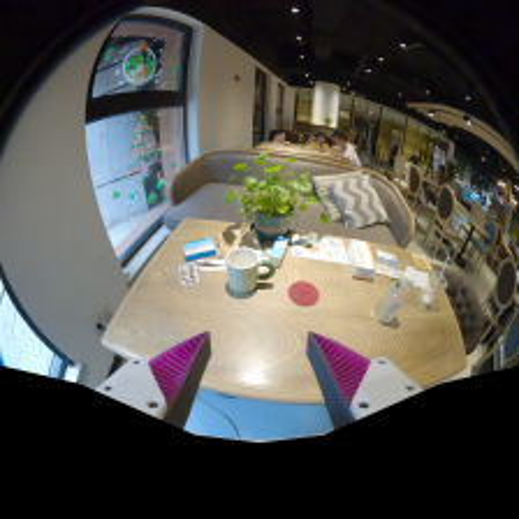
Prompt: What gripper opening do I need for the white cup at (246,269)? Measure in centimeters.
Response: For the white cup at (246,269), the width is 10.3 cm.

Prompt: camera to the white cup at (246,269) distance pls
Measure in centimeters.
Response: The photo places the white cup at (246,269) at a depth of 49.0 cm.

Prompt: Need depth of the green plant at (274,191) from the camera. Measure in centimeters.
Response: Along the camera's viewing axis, the green plant at (274,191) is 61.5 cm out.

